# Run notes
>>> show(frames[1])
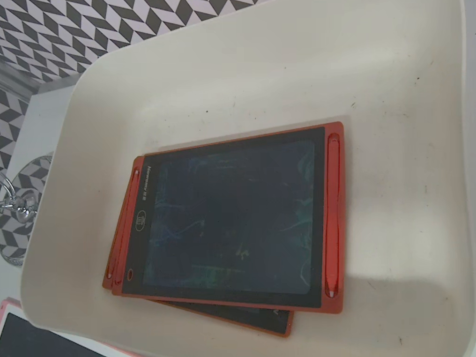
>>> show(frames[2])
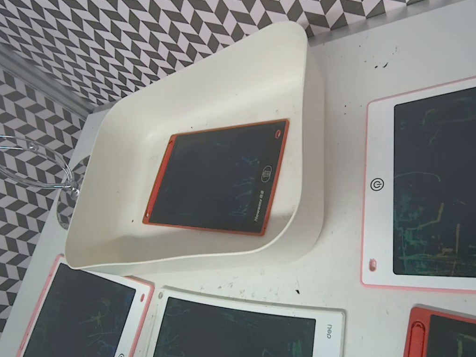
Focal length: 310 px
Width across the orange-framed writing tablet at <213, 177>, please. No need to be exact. 14 centimeters
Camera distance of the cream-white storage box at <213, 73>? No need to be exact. 43 centimeters
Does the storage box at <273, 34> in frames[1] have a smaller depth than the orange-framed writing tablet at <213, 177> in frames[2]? Yes
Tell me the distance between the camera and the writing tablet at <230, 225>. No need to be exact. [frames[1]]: 29 centimeters
